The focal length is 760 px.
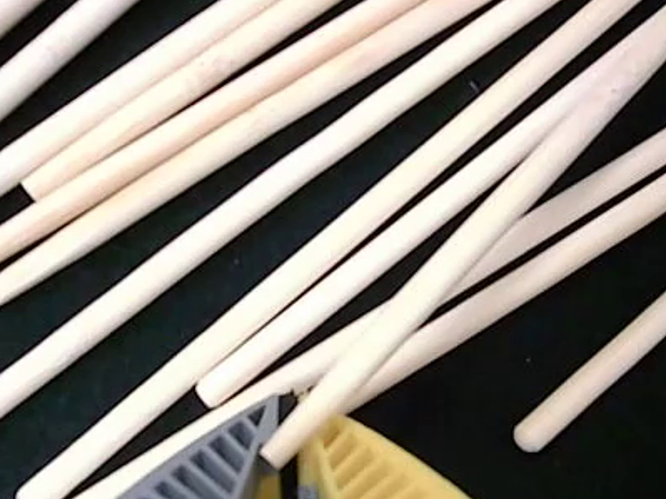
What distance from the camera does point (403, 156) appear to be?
13.3 cm

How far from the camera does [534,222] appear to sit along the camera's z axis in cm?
13.0

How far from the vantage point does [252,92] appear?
0.420 feet

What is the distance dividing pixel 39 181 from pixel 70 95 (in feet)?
0.052

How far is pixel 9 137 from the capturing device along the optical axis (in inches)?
5.08

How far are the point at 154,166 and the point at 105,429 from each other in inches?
1.76

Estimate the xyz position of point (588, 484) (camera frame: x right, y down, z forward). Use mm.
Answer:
(44, 41, 130)

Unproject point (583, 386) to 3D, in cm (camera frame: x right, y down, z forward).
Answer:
(4.2, 2.3, 12.7)

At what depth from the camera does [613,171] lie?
13.2 cm

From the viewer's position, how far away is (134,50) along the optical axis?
0.431ft

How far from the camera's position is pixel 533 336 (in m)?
0.132

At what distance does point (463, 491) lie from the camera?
12.8 centimetres

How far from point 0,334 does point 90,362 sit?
16 mm

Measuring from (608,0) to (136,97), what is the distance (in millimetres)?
82

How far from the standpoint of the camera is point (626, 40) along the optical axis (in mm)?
137

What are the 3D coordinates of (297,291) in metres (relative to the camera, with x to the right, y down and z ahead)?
(-0.006, 0.007, 0.128)

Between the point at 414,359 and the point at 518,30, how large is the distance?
61mm

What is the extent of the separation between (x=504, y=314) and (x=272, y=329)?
4.0 centimetres
